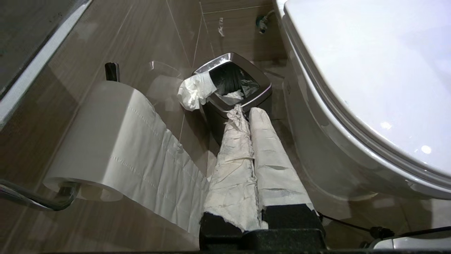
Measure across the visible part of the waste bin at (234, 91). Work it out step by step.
Real size ≈ 20.6 cm
Opposite edges: (203, 109), (264, 74)
Apparent size = √((264 − 203)² + (109 − 74)²) = 70 px
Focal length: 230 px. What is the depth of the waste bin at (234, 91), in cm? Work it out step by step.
Depth = focal length × real size / apparent size = 230 × 20.6 / 70 = 67.7 cm
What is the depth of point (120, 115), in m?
0.214
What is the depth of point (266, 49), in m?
1.091
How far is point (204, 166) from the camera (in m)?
0.808
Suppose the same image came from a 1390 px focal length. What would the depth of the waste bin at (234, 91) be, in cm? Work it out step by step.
Depth = focal length × real size / apparent size = 1390 × 20.6 / 70 = 409.1 cm
